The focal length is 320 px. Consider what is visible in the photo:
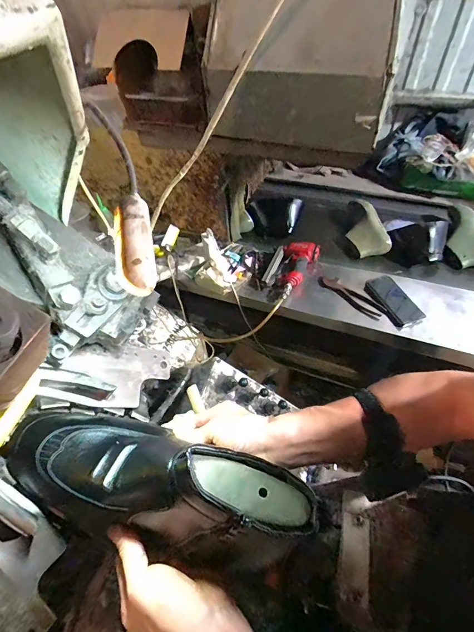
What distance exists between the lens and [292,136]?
2.721 ft

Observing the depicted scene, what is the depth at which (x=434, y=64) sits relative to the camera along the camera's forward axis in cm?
112.5

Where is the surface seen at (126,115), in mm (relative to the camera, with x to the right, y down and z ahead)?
(-328, -594, 955)

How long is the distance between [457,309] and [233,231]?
727 mm

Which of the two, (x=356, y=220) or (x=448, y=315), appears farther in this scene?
(x=356, y=220)

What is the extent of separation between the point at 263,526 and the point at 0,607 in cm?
26.7

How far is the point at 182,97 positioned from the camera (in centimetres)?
86.2

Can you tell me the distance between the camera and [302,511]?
283 millimetres

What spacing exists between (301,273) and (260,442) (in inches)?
27.96

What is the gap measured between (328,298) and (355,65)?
57.1cm

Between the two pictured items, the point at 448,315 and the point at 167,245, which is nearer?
the point at 448,315

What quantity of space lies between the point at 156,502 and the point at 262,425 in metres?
0.15

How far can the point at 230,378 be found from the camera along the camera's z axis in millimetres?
810

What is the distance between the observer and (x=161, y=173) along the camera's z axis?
3.400 ft

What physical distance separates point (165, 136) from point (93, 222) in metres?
0.48

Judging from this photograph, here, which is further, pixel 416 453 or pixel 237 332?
pixel 237 332

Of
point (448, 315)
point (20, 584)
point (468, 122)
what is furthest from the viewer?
point (468, 122)

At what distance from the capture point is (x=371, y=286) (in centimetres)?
95.8

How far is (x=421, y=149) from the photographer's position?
1.20 metres

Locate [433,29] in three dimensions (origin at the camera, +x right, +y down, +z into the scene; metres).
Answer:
(0.660, -0.960, 1.080)

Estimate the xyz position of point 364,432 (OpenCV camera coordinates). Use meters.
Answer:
(0.158, 0.145, 0.400)

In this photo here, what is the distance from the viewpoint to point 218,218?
3.620 feet

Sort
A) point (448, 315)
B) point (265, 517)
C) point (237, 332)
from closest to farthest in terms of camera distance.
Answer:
1. point (265, 517)
2. point (448, 315)
3. point (237, 332)
